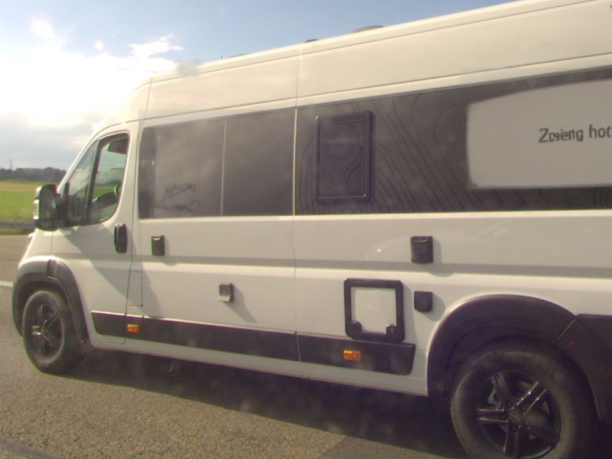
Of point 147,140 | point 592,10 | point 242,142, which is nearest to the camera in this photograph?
point 592,10

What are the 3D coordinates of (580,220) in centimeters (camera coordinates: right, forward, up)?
(133, 287, 4)

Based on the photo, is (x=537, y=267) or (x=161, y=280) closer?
(x=537, y=267)

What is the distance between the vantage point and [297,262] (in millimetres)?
3811

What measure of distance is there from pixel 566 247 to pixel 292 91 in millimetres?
1916

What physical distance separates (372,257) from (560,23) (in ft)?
5.17

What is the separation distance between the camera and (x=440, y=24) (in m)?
3.35

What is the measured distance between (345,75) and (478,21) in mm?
846

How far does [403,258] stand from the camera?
3381 millimetres

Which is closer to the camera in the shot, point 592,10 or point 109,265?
point 592,10

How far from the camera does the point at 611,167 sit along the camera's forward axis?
2740mm

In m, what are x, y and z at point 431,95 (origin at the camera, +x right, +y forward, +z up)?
(0.71, 3.36, 0.73)

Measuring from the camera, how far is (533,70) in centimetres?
301

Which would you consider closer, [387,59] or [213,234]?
[387,59]

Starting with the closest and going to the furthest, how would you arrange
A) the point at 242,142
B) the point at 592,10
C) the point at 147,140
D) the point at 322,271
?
the point at 592,10 → the point at 322,271 → the point at 242,142 → the point at 147,140

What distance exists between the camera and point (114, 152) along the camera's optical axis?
539 centimetres

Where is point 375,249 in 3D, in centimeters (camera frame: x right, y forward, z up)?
(40, 347, -11)

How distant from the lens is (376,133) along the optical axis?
3.53m

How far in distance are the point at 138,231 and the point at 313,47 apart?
191 centimetres

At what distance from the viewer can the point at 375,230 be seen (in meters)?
3.49

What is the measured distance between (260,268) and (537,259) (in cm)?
177

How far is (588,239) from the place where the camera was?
2.83 metres

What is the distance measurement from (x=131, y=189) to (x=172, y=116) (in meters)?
0.64
